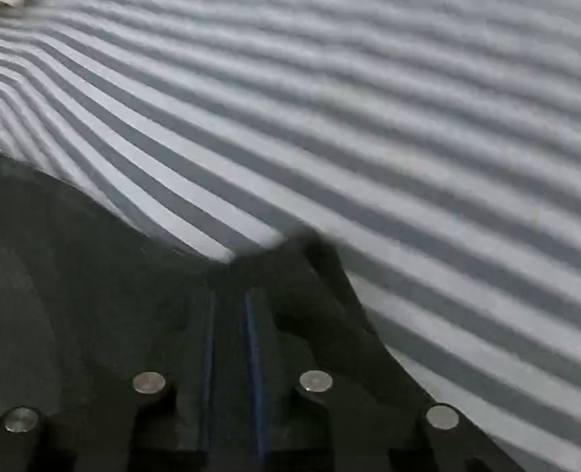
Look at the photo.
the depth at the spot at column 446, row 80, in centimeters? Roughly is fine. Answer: Its depth is about 16 centimeters.
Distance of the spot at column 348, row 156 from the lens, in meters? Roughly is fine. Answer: Close to 0.17 meters.
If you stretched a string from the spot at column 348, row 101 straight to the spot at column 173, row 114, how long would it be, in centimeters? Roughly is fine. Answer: 10 centimeters or so.
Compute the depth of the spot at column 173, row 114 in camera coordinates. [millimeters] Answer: Estimated at 225 millimeters.
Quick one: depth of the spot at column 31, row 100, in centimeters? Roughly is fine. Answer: Around 32 centimeters.
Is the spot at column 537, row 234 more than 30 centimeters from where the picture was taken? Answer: nope
